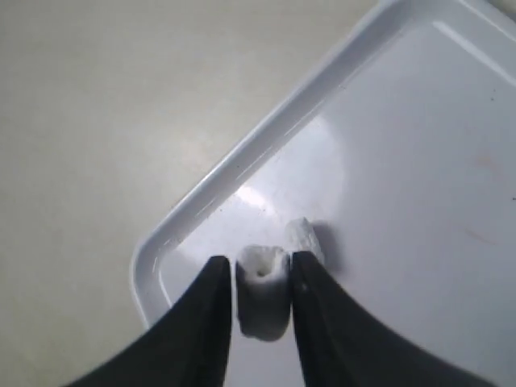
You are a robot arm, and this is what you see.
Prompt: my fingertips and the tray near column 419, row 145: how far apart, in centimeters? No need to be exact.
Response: Roughly 11 cm

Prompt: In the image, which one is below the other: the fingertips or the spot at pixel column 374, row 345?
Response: The spot at pixel column 374, row 345

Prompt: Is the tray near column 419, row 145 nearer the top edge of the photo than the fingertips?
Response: Yes

